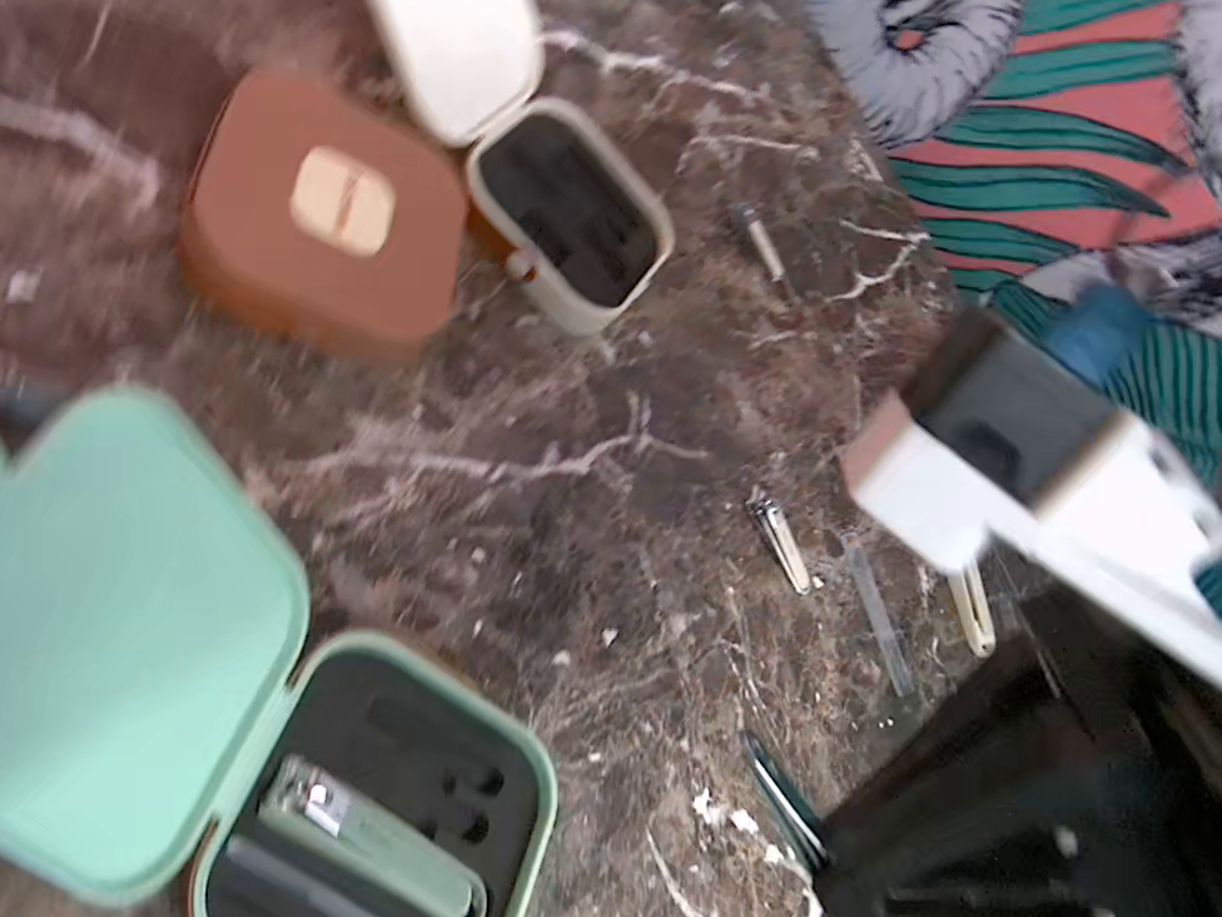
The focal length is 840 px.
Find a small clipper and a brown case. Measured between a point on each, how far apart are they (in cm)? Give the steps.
Small clipper: pixel (314, 812), depth ≈ 26.9 cm
Brown case: pixel (322, 196), depth ≈ 34.8 cm
Difference in the image plane ≈ 21.1 cm
Depth difference = 34.8 - 26.9 = 7.9 cm
Straight-line distance = √(difference in the image plane² + depth difference²) = √(21.1² + 7.9²) = 22.5 cm
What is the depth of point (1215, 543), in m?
0.17
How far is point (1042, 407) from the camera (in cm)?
16.5
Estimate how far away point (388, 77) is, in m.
0.43
